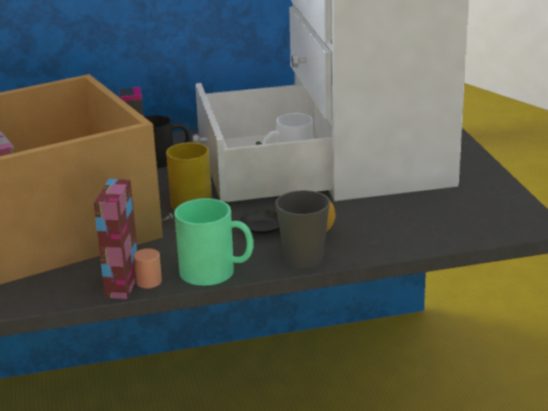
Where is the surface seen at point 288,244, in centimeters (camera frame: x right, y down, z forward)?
(2.4, 6.5, 173.0)

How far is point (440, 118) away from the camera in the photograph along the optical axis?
193.1 cm

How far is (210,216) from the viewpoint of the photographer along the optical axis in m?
1.745

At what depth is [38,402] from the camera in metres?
2.421

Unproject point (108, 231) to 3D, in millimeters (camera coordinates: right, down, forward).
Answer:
(-260, 41, 1620)

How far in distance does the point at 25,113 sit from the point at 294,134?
20.09 inches

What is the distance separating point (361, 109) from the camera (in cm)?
189.1

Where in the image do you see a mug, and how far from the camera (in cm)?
(188, 173), 189.9 cm

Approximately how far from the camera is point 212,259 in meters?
1.686

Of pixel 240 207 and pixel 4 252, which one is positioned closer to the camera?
pixel 4 252

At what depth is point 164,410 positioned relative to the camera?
2378 mm

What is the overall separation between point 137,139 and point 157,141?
0.341 m

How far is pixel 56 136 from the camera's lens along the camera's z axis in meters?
1.991

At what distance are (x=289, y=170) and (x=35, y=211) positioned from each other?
490 mm

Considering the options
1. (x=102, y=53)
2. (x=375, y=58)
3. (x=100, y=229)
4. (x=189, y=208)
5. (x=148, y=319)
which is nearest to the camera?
(x=100, y=229)

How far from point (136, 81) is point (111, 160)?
1.807ft

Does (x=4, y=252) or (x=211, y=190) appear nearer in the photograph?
(x=4, y=252)

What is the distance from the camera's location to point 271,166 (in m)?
1.931
